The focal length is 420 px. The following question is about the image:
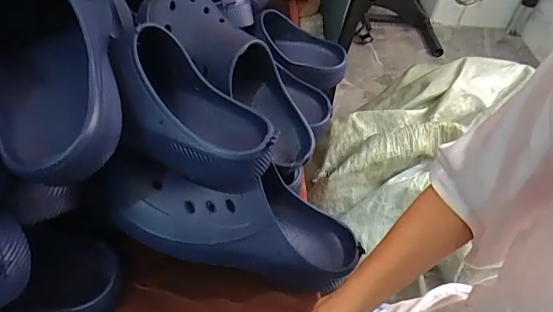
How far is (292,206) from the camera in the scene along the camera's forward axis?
19.47 inches

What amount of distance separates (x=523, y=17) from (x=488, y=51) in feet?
0.716

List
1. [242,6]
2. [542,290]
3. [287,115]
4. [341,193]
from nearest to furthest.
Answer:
[542,290], [287,115], [242,6], [341,193]

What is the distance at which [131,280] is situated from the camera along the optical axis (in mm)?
466

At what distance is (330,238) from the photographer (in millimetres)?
498

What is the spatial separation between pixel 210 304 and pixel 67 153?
236 millimetres

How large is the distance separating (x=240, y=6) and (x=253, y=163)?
1.039 ft

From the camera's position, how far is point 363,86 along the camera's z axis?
1774 millimetres

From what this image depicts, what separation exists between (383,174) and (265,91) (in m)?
0.476

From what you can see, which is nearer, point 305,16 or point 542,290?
point 542,290

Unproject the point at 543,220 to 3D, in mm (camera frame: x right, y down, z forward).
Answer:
(168, 40, 265)

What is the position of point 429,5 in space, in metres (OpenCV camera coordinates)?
(0.799, -0.787, 2.201)

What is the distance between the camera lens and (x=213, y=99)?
42.5cm

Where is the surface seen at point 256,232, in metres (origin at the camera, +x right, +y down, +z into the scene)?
(-0.020, 0.076, 0.421)

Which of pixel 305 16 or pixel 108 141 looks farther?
pixel 305 16

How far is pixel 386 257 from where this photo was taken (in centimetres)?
38.5

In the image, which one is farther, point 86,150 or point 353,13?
point 353,13

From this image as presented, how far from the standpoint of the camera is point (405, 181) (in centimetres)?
88.6

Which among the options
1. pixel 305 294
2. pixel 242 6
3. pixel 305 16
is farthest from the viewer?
pixel 305 16

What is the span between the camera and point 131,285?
0.466m

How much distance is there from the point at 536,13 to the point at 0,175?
7.356ft

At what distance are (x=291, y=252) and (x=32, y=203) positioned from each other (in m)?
0.244

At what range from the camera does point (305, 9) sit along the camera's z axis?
99.2cm
